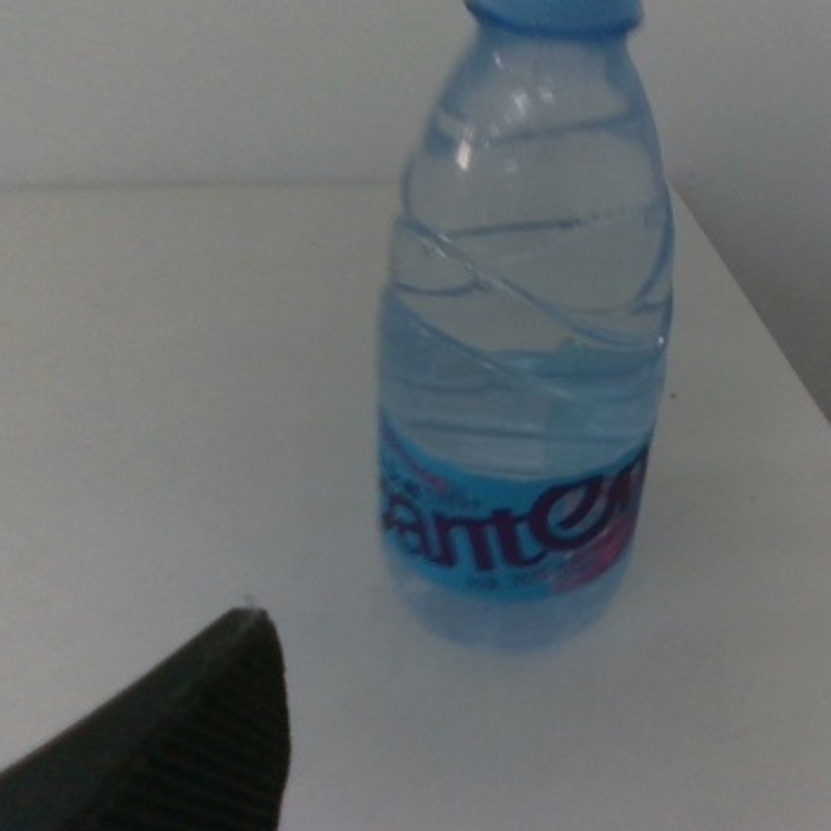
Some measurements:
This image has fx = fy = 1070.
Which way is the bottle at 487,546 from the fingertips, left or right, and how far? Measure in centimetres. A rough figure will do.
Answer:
left 2 centimetres
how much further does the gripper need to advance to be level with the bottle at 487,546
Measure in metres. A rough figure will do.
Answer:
0.10 metres
